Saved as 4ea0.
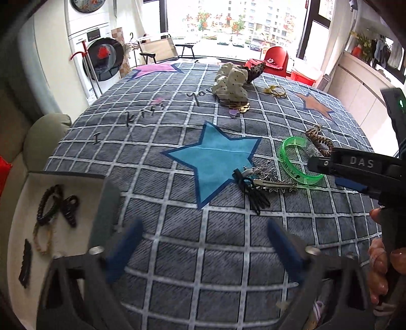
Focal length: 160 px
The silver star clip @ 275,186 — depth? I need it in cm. 16.3
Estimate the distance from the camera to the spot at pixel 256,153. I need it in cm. 19.8
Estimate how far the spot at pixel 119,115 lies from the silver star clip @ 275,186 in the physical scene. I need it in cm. 27.3
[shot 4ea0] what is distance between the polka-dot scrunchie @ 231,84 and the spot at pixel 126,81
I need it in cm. 30.1
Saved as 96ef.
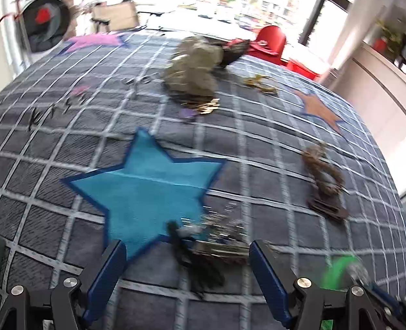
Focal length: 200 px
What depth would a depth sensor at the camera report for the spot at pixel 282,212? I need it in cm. 15.8
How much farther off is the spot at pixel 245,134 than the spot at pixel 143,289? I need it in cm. 10.8
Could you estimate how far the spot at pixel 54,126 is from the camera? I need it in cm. 16.1
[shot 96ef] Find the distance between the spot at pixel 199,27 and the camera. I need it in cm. 164.4
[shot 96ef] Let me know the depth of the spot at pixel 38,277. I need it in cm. 8.2
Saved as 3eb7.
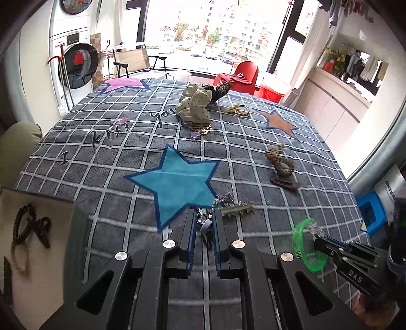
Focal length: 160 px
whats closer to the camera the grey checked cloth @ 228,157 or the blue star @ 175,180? blue star
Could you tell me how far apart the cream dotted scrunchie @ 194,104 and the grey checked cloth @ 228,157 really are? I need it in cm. 11.9
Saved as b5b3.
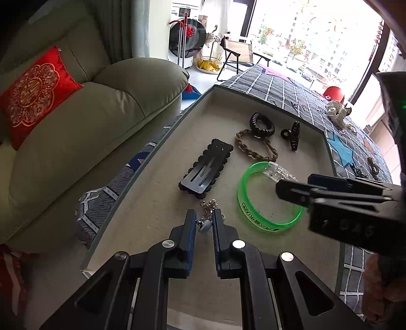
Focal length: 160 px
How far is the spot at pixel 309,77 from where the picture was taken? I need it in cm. 146.6
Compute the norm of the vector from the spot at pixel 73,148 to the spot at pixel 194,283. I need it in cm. 42.0
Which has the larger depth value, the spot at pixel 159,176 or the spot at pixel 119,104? spot at pixel 119,104
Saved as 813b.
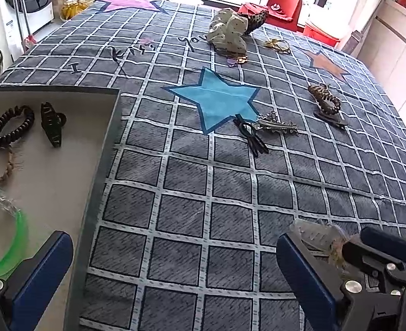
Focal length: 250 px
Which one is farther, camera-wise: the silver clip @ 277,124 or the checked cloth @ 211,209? silver clip
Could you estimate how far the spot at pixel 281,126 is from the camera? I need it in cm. 28.3
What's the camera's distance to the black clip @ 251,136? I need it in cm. 26.4
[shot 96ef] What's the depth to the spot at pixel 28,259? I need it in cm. 8.6
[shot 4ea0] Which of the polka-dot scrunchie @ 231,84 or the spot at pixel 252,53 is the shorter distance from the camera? polka-dot scrunchie @ 231,84
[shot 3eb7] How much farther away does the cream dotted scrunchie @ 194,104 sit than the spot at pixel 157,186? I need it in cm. 8.0
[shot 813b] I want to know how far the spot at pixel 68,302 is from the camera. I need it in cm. 10.7
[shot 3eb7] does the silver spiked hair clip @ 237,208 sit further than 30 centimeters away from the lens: No.
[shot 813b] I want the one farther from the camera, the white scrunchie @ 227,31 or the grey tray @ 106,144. white scrunchie
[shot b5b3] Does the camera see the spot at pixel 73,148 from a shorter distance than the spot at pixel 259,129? No.
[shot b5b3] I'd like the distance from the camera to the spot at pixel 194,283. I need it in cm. 10.2
